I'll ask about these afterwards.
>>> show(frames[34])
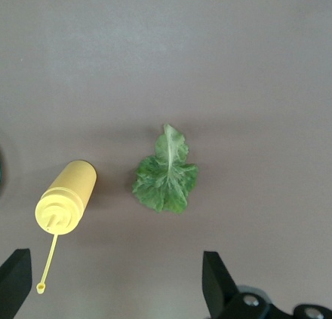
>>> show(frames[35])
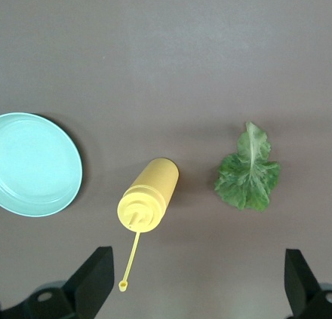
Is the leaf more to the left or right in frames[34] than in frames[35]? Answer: Left.
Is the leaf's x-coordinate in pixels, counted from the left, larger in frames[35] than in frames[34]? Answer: Yes.
